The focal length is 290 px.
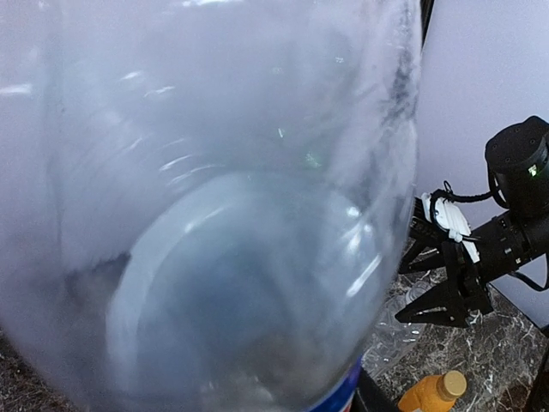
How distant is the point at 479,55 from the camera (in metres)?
0.536

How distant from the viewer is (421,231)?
0.230 m

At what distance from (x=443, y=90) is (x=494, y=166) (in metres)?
0.630

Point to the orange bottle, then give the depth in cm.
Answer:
[433,393], 28.8 cm

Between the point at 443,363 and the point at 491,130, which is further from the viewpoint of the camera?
the point at 491,130

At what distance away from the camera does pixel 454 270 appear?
0.744 ft

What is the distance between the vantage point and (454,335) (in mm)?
469

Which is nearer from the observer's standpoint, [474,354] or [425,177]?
[474,354]

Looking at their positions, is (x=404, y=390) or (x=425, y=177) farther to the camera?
(x=425, y=177)

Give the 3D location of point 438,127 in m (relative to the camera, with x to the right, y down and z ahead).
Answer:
(0.476, -0.221, 0.704)

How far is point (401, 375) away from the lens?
401mm

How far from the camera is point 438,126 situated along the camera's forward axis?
704 mm

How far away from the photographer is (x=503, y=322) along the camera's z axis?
0.490m

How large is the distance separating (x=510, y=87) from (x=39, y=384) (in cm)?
109.8

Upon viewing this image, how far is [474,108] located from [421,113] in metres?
0.169

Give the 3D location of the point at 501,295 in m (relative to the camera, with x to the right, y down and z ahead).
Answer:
(0.591, 0.223, 0.558)

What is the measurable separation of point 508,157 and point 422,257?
175mm

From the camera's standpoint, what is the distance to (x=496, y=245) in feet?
0.691
